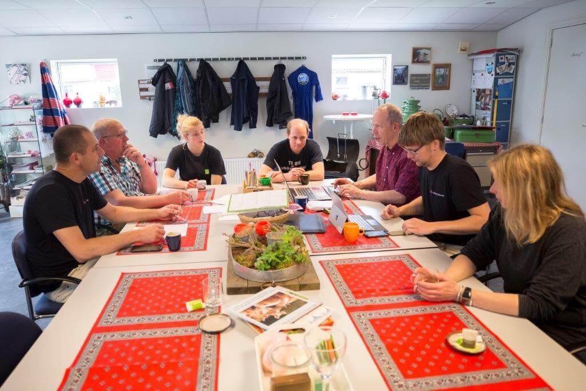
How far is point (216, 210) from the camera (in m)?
2.742
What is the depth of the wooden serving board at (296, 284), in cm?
158.3
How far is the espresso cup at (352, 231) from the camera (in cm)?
206.6
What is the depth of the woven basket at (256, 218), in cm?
218.8
